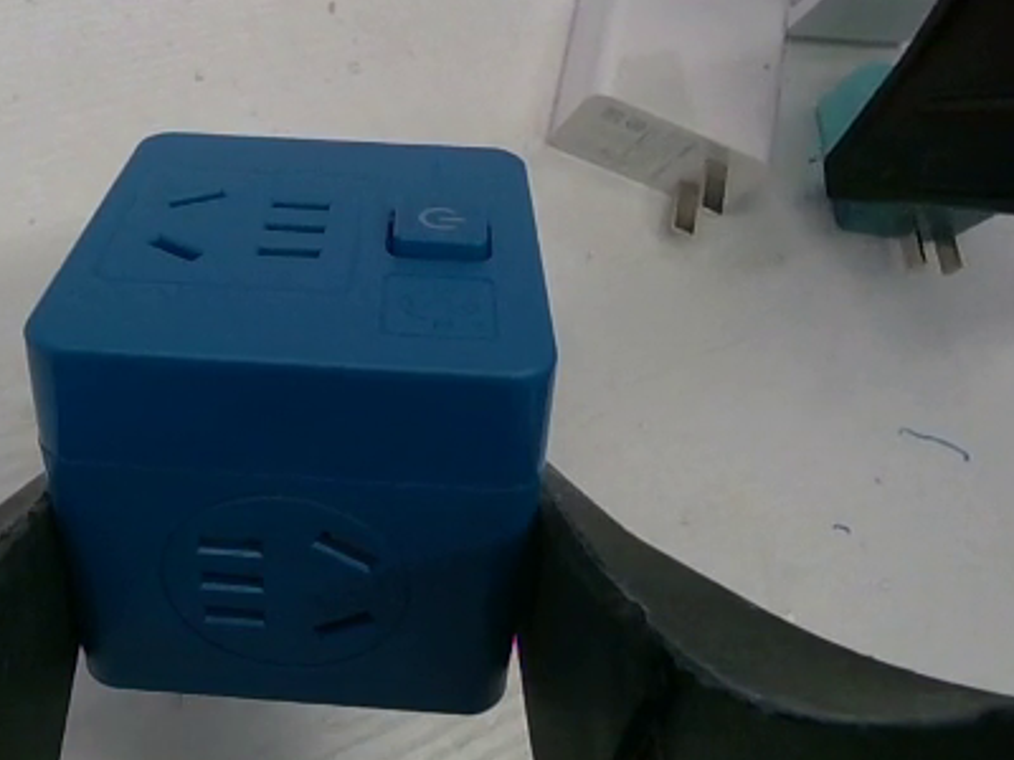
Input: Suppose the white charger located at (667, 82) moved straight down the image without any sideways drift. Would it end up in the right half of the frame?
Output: yes
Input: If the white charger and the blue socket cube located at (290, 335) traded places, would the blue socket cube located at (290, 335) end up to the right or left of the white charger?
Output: right
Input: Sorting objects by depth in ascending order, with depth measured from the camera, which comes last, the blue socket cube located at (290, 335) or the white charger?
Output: the white charger
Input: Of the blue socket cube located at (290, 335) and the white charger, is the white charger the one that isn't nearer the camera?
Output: yes
